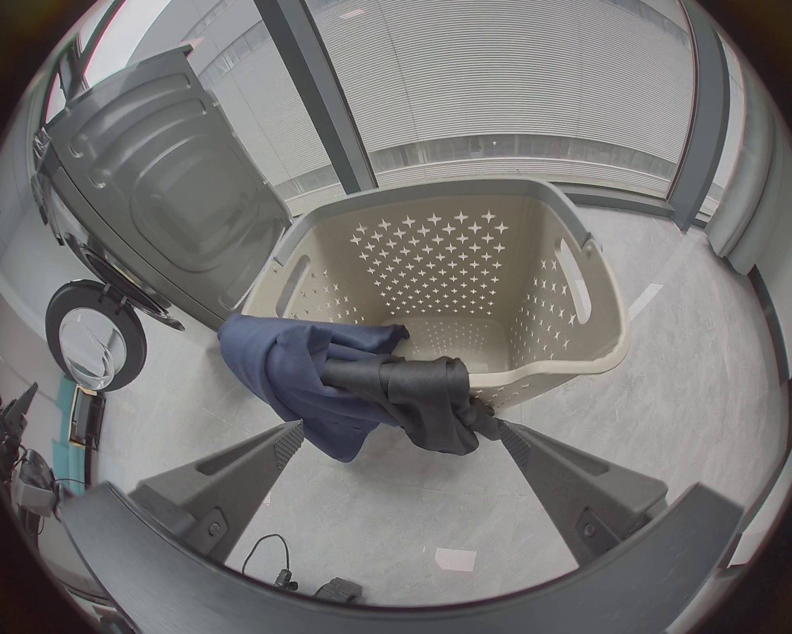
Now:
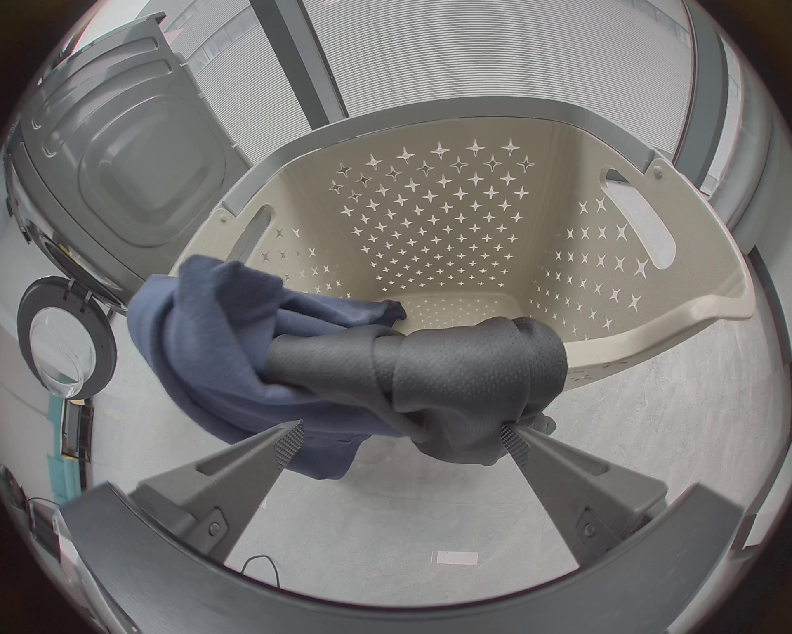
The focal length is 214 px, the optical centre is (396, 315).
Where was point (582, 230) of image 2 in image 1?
[542, 281]
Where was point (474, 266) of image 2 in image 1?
[465, 298]
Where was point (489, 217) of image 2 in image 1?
[474, 264]
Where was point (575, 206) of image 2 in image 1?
[539, 262]
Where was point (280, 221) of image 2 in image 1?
[313, 266]
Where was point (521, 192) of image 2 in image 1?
[499, 247]
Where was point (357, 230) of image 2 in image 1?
[371, 270]
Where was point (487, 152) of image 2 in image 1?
[470, 220]
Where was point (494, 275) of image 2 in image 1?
[483, 306]
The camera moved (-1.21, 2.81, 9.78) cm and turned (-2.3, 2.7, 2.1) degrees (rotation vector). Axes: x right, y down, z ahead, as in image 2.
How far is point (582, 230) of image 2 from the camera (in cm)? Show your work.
Match in image 1: (542, 281)
Lens distortion: too large to triangulate
Depth: about 18.5 cm
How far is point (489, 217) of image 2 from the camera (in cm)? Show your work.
Match in image 1: (474, 264)
Lens distortion: too large to triangulate
Depth: about 27.7 cm
